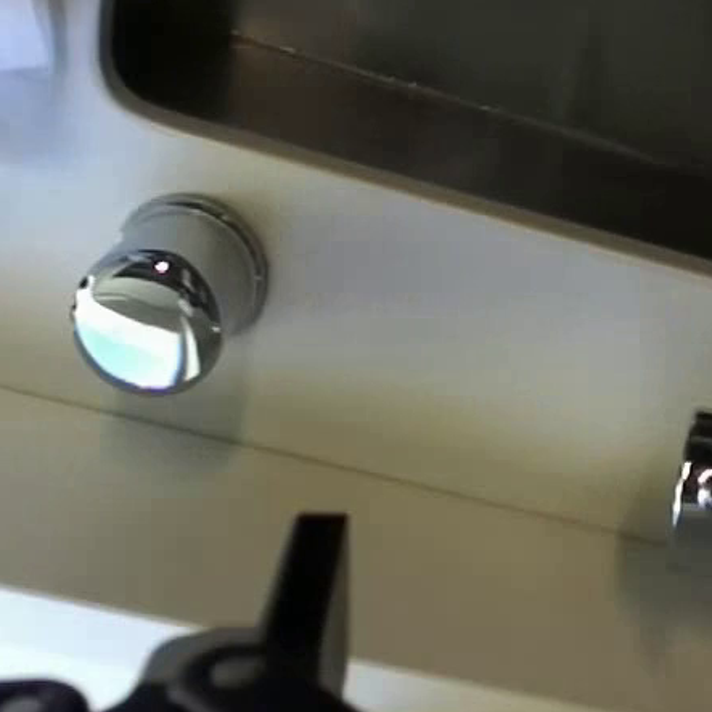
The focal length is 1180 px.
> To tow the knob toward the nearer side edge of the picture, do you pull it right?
No.
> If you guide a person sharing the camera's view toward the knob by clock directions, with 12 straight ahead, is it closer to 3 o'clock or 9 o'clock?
9 o'clock.
